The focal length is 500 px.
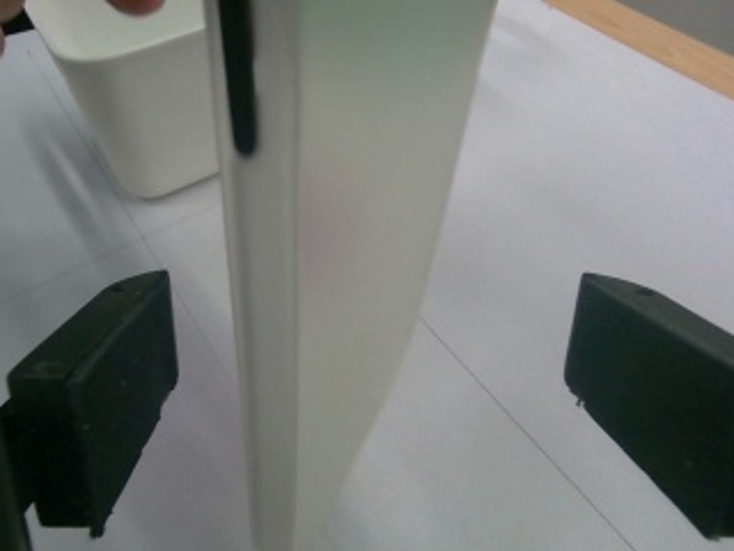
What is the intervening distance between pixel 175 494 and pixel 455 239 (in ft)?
0.61

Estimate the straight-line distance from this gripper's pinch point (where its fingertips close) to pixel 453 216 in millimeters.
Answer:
188

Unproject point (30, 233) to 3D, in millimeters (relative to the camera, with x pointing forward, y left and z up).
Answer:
(260, 186, 24)

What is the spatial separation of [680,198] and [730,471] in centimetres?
28.8

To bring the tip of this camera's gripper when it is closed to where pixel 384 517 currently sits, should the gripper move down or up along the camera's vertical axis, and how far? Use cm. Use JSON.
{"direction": "down", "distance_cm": 8.8}

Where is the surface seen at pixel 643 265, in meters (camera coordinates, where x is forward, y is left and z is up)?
(0.279, -0.147, 0.006)

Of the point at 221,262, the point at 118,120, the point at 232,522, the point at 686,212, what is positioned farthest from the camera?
the point at 686,212

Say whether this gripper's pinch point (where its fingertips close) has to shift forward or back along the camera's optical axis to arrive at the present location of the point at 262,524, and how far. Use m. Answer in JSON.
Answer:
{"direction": "forward", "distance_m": 0.074}

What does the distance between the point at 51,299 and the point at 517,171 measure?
0.27 metres

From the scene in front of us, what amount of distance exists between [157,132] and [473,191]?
18.0 cm

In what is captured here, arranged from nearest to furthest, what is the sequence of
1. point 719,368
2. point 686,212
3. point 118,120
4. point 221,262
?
point 719,368
point 118,120
point 221,262
point 686,212

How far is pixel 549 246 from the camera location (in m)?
0.28

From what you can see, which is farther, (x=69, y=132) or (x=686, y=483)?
(x=69, y=132)

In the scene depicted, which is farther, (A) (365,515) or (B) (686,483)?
(A) (365,515)

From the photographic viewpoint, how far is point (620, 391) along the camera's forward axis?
88 mm

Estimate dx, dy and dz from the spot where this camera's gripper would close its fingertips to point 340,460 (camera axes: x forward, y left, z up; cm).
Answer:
(9.2, 1.0, -6.9)

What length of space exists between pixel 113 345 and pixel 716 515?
0.09 m

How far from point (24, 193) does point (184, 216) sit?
0.10 metres

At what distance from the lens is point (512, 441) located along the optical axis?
21.6 centimetres

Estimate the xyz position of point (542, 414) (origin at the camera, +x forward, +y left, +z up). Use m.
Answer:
(0.225, -0.076, -0.061)

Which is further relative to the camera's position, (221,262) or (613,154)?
(613,154)

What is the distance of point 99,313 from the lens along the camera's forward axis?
0.08m

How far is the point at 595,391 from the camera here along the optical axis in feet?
0.31

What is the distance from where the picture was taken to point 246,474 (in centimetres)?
19.5

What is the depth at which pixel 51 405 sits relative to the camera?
2.49 inches

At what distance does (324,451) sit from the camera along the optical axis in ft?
0.68

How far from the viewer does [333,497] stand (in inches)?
7.75
